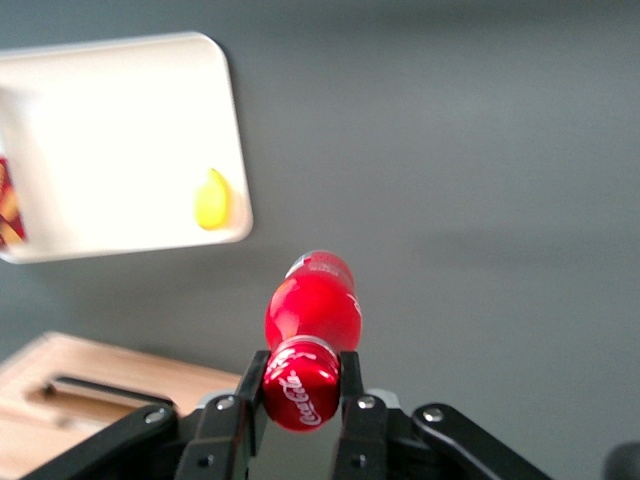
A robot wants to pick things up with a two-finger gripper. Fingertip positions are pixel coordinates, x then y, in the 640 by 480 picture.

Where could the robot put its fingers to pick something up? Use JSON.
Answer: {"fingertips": [[191, 194], [239, 200]]}

